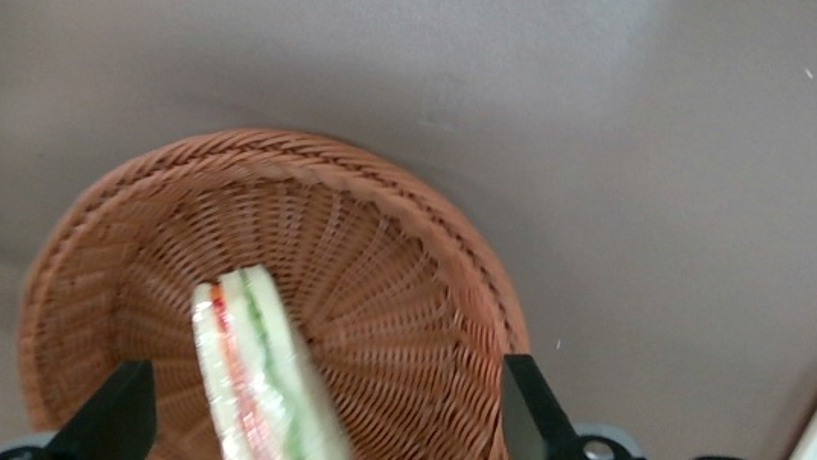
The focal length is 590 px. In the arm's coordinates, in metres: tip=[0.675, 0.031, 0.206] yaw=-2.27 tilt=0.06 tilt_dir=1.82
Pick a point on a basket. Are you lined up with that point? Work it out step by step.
Basket: pixel (399, 299)
Spot straight below the gripper: (353, 184)
Offset right in the picture ≈ 0.025 m
Offset up in the picture ≈ -0.084 m
Picture right, in the arm's axes = (cos(yaw), sin(yaw)) = (cos(-2.27), sin(-2.27)) = (-0.644, -0.765)
Picture up, in the arm's axes = (-sin(yaw), cos(yaw)) = (0.765, -0.644)
Move = offset right · picture right + offset up · picture up = 0.025 · (-0.644, -0.765) + (-0.084) · (0.765, -0.644) = (-0.080, 0.035) m
Target = tip + move = (0.675, 0.031) + (-0.080, 0.035) = (0.595, 0.066) m
Length of the move = √((-0.080)² + 0.035²) = 0.087 m
Lined up (within 0.02 m)? 0.087 ≥ 0.02, so no
